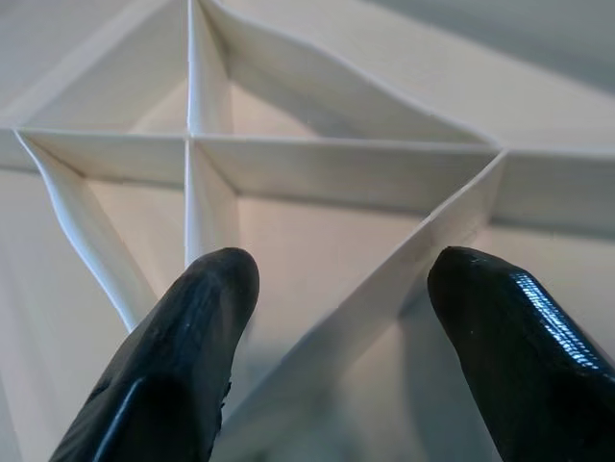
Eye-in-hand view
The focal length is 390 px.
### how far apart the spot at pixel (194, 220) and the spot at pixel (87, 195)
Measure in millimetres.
67

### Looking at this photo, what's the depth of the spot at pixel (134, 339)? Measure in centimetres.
6.3

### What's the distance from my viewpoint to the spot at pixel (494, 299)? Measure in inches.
2.8

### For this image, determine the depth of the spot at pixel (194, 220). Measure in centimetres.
13.4

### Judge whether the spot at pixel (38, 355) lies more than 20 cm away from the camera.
no

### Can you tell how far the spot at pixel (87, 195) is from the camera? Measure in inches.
6.6

